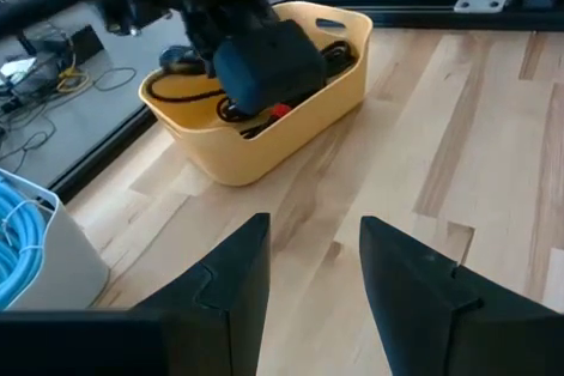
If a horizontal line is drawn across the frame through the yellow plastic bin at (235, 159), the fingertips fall below it.
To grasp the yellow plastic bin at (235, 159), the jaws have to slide left.
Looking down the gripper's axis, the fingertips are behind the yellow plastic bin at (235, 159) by 19.6 centimeters.
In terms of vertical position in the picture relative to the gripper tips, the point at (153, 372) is further down.
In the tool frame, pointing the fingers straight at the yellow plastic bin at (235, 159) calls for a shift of 4.6 centimeters left and 4.7 centimeters down.
